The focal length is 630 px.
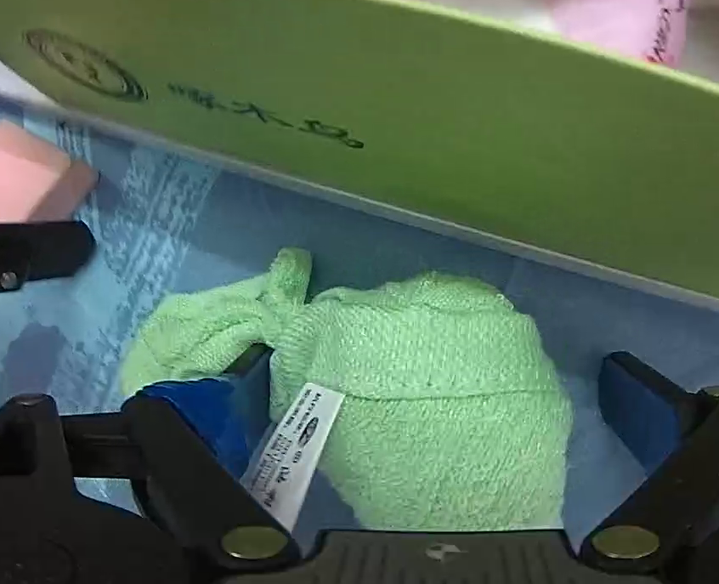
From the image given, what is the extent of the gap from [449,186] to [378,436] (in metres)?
0.051

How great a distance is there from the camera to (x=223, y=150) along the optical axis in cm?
16.2

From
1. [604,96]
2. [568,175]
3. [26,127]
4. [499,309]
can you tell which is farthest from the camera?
[26,127]

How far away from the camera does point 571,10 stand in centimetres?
9.9

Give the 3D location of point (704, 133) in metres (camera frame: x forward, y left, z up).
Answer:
(0.065, -0.041, 0.018)

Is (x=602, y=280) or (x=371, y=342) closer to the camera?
(x=371, y=342)

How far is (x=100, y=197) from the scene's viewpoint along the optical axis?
190mm

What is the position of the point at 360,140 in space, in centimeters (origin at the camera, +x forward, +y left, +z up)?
(11.6, 0.0, 2.8)

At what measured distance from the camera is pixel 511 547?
5.9 cm

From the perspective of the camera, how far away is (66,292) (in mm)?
188

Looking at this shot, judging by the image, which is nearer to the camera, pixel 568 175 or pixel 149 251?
pixel 568 175

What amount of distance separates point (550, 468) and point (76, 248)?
0.145m

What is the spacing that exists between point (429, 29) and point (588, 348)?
10.9 cm

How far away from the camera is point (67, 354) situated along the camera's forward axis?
18.5 cm

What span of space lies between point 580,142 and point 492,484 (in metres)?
0.065

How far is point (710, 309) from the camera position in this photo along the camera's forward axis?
146mm

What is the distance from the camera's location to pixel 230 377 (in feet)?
0.373
